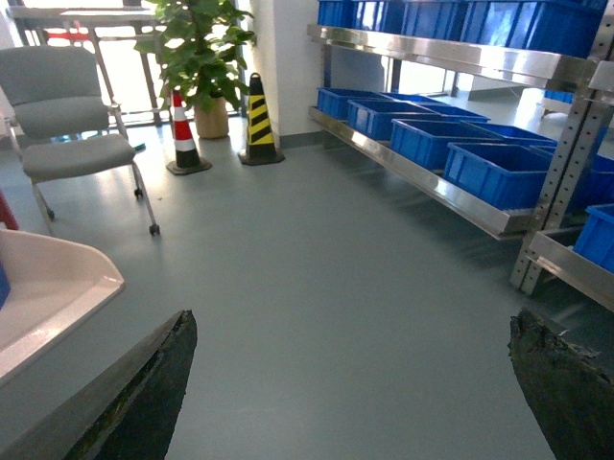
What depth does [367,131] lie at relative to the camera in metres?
2.32

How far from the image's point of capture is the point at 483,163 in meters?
1.57

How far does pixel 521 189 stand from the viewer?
1.51 m

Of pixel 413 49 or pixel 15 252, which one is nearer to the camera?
pixel 15 252

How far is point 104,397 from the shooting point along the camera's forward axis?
0.07 m

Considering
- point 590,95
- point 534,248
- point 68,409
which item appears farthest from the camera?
point 534,248

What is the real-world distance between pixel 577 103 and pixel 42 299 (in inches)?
59.62

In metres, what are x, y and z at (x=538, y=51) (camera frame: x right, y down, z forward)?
(0.718, -0.599, 1.220)

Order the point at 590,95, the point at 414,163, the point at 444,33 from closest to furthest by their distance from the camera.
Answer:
the point at 590,95
the point at 444,33
the point at 414,163

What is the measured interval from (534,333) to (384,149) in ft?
7.02

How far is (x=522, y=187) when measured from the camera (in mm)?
1508

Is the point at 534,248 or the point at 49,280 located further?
the point at 534,248

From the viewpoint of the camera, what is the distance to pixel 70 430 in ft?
0.21

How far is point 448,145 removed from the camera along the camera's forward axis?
172.1 centimetres

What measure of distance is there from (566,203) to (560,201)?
0.02 metres

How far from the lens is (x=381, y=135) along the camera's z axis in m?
2.25

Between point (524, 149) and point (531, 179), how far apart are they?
48.5cm

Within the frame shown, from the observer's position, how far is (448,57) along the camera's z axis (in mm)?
1558

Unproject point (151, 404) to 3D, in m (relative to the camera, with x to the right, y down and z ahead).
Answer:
(-0.034, 0.034, 0.079)

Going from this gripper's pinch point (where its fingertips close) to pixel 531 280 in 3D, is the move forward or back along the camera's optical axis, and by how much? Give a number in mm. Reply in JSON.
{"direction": "forward", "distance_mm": 1489}

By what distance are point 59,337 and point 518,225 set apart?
158.1 cm

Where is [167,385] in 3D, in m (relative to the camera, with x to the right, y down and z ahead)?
(-0.032, 0.033, 0.084)

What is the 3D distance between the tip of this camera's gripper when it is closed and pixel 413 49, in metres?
1.91

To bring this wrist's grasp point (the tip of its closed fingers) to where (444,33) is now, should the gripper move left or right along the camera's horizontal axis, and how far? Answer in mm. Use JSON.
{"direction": "right", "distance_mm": 539}

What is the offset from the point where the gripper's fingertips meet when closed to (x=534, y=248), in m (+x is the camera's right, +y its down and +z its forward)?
(0.786, 0.016, 1.277)

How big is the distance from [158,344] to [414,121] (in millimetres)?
2205

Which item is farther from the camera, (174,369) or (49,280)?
(49,280)
